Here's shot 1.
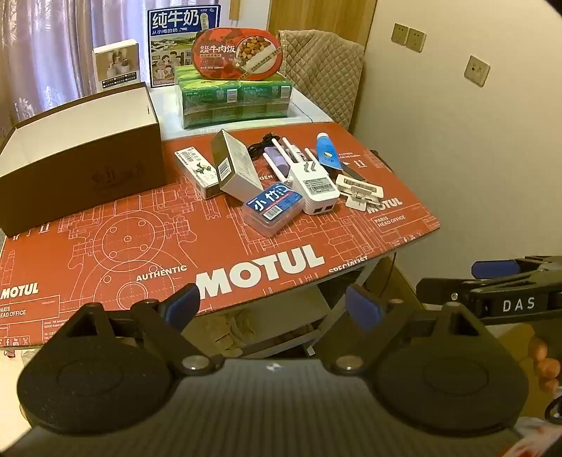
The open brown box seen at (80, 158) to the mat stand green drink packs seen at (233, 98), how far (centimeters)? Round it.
36 centimeters
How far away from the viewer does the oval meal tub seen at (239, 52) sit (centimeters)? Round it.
51 centimeters
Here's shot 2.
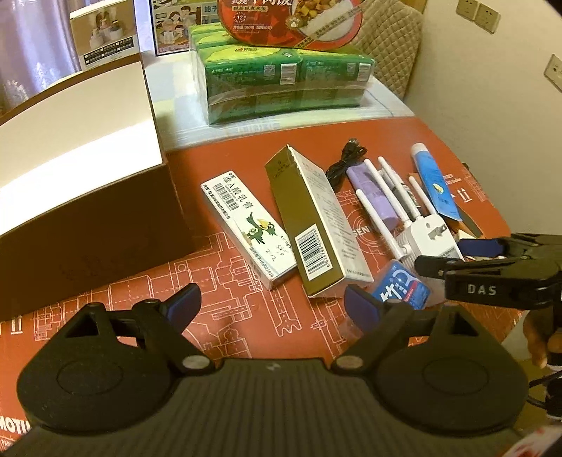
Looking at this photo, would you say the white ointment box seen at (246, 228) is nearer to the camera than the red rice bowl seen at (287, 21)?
yes
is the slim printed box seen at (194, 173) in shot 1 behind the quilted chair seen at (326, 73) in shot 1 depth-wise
no
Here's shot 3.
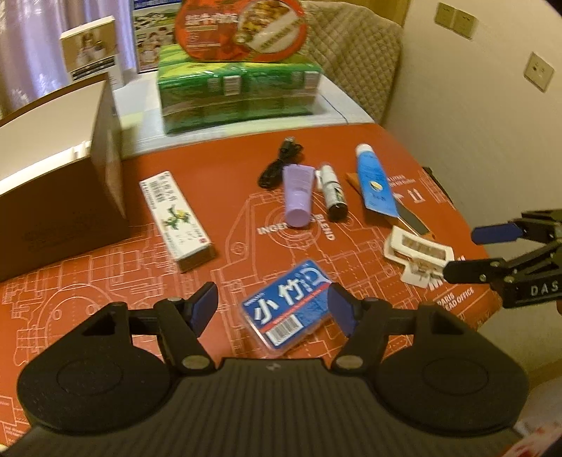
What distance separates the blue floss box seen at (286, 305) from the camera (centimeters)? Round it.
21 centimeters
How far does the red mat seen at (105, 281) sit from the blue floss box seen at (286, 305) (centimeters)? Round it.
19 centimeters
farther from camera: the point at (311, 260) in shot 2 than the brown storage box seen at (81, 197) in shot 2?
yes
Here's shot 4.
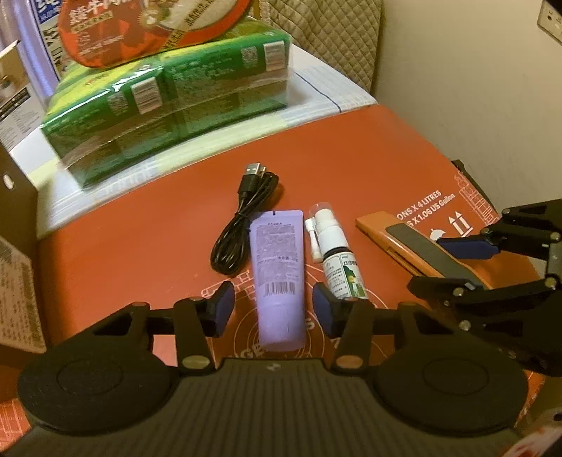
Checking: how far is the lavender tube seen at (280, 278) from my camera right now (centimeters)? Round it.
16 centimeters
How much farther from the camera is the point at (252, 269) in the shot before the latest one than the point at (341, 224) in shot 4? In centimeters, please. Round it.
5 centimeters
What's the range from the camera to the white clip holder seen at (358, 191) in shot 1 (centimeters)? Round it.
42 centimeters
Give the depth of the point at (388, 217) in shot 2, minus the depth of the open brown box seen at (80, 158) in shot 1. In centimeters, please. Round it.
-5 centimeters
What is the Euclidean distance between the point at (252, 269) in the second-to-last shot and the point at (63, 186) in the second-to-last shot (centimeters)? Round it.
20 centimeters
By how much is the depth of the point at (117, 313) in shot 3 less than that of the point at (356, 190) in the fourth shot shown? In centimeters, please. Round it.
15 centimeters
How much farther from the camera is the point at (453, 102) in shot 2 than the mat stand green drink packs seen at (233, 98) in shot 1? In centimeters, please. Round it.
18 centimeters
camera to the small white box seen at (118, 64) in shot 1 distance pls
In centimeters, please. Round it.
55 centimeters
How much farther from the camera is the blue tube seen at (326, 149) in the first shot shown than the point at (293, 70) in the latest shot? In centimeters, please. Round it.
15 centimeters
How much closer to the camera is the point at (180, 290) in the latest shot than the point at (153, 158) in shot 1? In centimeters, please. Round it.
19 centimeters
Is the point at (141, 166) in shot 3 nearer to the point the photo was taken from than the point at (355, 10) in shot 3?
yes
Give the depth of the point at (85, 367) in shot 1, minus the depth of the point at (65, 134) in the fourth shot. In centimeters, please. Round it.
-13 centimeters
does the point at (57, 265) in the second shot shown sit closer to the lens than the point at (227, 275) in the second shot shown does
yes
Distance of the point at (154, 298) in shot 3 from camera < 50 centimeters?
yes
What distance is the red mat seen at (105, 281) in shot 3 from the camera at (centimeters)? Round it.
23 centimeters
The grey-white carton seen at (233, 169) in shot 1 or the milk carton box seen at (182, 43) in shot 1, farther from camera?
the milk carton box
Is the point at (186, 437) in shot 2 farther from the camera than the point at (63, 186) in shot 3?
no
